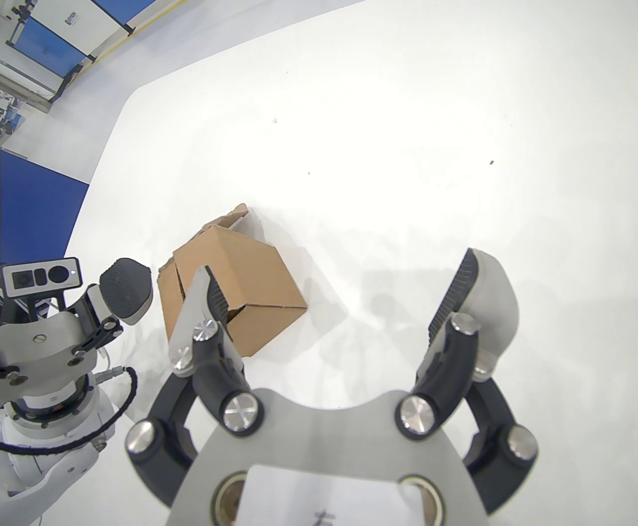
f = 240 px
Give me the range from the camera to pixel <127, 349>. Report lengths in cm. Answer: 31.5 cm
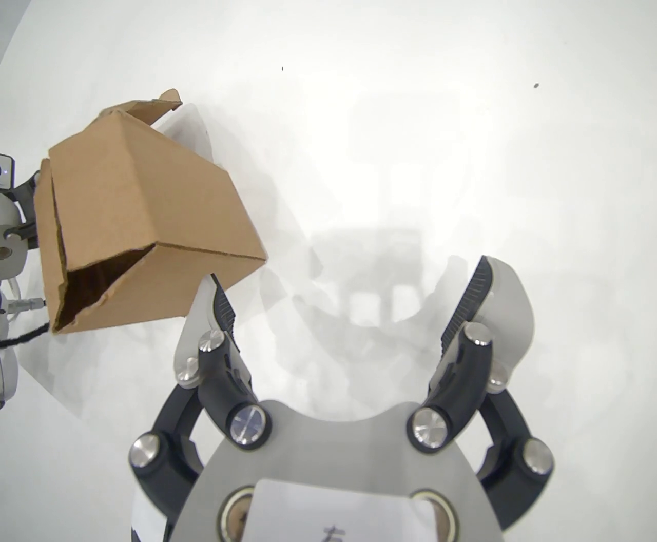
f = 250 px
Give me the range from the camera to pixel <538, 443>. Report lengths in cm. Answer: 6.3 cm
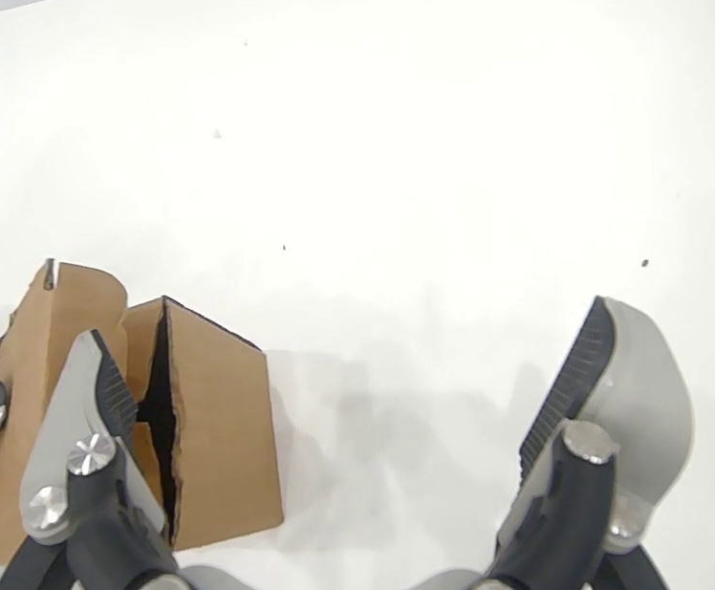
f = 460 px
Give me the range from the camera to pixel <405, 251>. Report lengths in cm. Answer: 23.6 cm
